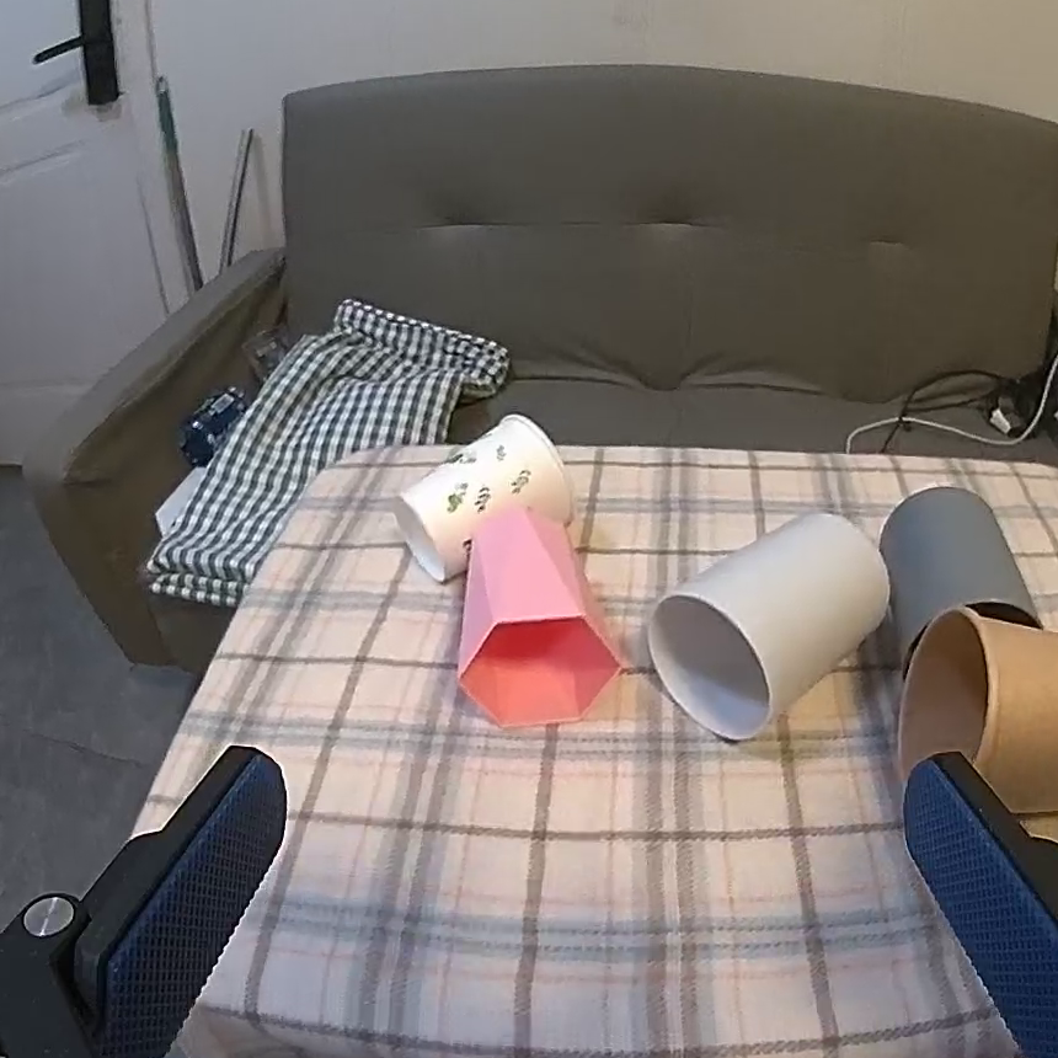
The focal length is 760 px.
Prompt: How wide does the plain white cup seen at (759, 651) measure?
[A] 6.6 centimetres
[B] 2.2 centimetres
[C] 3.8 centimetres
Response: [A] 6.6 centimetres

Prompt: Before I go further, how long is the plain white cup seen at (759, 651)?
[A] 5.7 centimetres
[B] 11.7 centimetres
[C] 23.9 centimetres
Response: [B] 11.7 centimetres

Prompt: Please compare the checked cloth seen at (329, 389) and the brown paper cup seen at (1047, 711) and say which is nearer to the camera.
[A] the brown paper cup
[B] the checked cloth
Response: [A] the brown paper cup

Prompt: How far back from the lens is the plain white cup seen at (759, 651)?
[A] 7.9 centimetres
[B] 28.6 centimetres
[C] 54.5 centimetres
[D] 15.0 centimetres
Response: [B] 28.6 centimetres

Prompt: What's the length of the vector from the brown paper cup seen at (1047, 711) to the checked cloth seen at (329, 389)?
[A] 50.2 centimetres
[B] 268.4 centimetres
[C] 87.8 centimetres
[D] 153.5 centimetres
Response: [C] 87.8 centimetres

